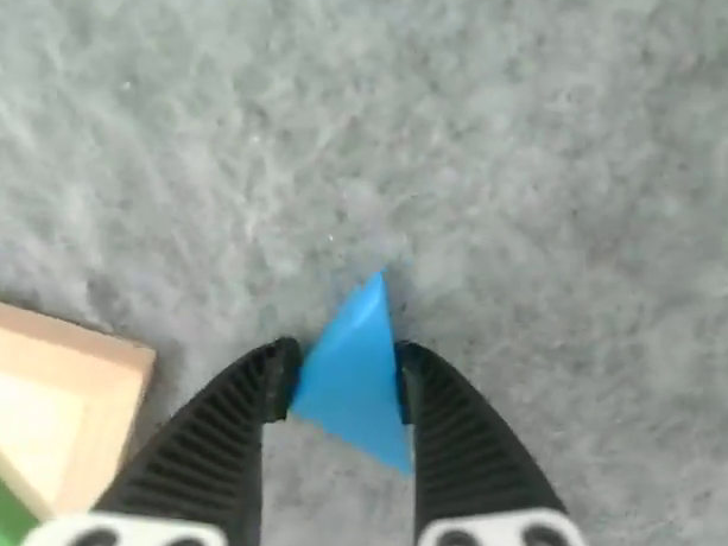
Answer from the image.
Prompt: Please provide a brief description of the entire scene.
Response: The image shows a mottled grey surface viewed from above, with two dark, ridged gripper fingers reaching in from the bottom edge. A blue, roughly triangular piece lies between the fingertips. At the lower left, part of a pale tan, shallow container is visible with something green at the corner of the image.

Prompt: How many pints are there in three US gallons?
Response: There are 24 US pints in three US gallons.

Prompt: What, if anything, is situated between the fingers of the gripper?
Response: A blue triangular piece

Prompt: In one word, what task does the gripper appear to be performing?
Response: Grasping

Prompt: Is it the case that point column 574, row 278 lies farther from the camera than point column 533, row 25? True or false?
Response: True

